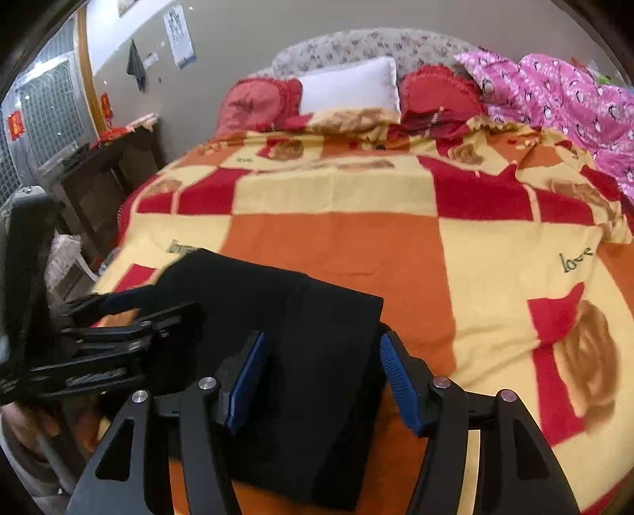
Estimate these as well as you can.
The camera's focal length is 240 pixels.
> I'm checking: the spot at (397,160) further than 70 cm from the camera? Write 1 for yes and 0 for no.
0
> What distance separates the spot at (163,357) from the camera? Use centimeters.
about 11.9 cm
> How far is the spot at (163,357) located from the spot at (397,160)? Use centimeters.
about 43.2 cm
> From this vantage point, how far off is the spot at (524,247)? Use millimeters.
about 192 mm
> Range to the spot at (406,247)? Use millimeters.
about 224 mm
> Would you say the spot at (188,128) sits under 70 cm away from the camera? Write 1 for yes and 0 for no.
0
